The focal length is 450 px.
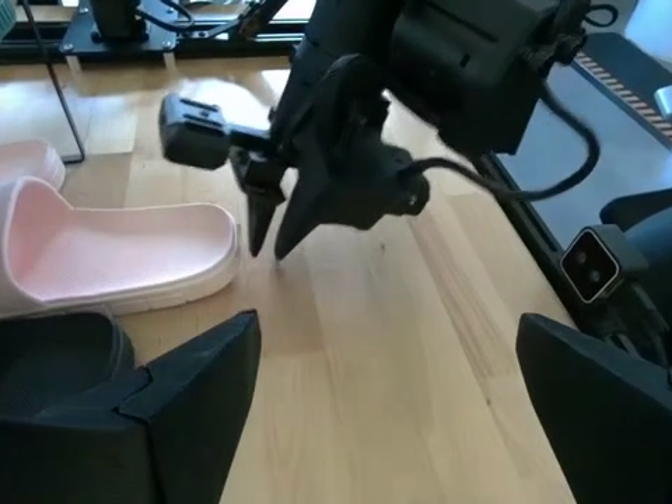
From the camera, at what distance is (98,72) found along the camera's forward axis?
1.773ft

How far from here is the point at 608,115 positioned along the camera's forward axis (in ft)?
7.046

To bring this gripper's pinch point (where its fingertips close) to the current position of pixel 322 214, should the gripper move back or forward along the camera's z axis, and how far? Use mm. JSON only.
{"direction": "forward", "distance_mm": 156}

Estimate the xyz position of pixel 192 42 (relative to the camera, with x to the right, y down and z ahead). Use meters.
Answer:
(-0.176, -0.257, 0.562)

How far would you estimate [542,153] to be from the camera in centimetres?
189.0

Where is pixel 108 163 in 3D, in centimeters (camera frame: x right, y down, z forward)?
(-21.2, -8.3, 43.0)

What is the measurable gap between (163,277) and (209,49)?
37.2cm

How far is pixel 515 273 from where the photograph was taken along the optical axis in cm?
36.6

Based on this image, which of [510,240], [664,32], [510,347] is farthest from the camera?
[664,32]

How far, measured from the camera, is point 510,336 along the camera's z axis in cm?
32.4

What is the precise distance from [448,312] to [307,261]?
4.58 inches

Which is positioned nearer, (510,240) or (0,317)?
(0,317)

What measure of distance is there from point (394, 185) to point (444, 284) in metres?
0.125

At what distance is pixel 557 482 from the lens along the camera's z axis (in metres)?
0.256

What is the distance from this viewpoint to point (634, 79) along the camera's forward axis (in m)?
2.442

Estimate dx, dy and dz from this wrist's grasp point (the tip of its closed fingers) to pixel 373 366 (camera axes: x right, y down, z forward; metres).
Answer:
(0.011, 0.056, 0.193)

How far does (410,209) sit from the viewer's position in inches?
12.25

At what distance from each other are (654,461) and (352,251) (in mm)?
312

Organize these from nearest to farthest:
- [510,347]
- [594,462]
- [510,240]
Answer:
[594,462]
[510,347]
[510,240]

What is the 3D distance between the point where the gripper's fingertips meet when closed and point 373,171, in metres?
0.155

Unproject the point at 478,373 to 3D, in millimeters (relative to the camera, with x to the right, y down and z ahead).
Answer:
(96, 82, 302)

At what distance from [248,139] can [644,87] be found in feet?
9.314

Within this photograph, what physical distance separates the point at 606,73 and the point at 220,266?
9.315 feet

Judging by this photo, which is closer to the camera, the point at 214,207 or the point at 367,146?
the point at 367,146

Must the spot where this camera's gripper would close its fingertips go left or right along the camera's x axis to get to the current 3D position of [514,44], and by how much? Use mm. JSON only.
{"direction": "right", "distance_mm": 67}

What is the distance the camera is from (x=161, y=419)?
6.2cm

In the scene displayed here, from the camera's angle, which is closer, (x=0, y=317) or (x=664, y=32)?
(x=0, y=317)
